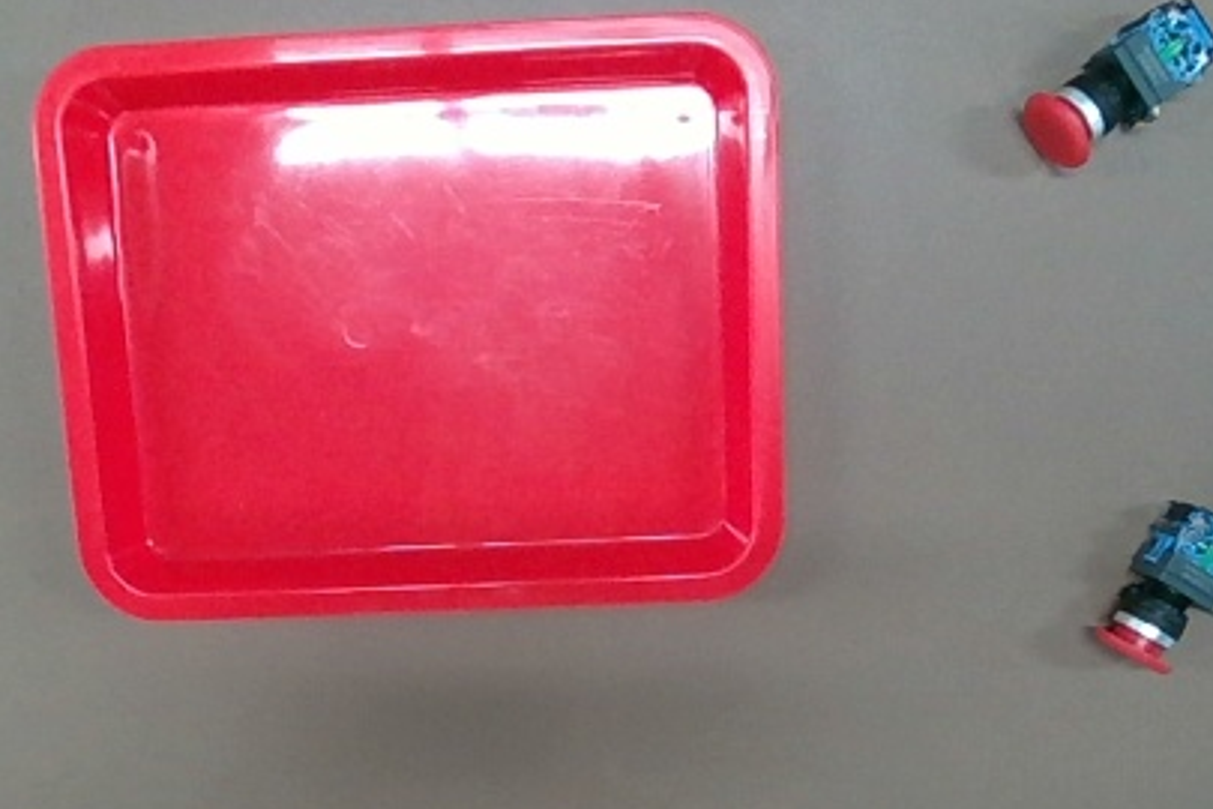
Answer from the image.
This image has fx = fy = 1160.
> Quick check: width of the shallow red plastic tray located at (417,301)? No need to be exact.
Roughly 33 cm
